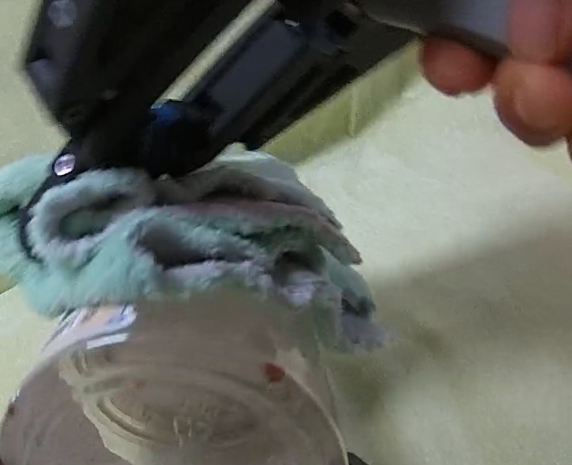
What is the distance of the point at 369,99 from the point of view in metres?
0.671

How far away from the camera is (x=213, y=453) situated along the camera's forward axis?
12.3cm

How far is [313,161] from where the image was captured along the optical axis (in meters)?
0.659

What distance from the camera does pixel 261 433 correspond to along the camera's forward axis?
121 mm

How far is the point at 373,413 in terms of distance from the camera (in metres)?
0.264

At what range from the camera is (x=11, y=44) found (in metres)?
0.577

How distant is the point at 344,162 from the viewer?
614mm

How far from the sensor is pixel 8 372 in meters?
0.457
